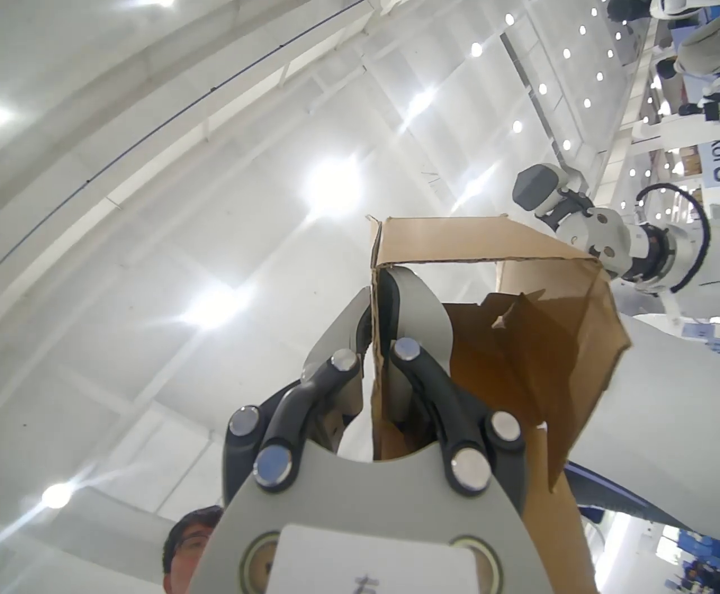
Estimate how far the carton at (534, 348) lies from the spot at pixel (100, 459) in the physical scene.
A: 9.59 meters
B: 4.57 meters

B

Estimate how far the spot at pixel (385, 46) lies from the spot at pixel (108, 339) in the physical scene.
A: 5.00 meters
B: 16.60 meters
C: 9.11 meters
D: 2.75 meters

A

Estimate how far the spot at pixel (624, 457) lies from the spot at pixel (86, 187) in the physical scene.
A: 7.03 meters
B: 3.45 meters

B

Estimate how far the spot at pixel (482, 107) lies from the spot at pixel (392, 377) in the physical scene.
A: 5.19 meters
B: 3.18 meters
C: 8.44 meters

A

